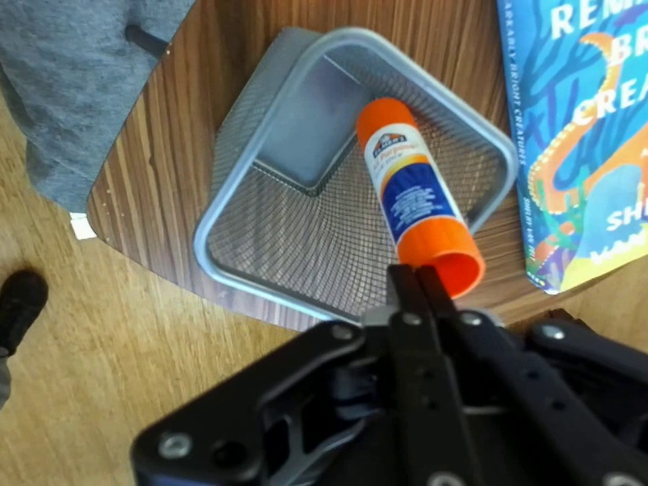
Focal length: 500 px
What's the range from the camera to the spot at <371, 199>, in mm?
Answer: 312
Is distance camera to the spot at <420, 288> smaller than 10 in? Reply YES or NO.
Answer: YES
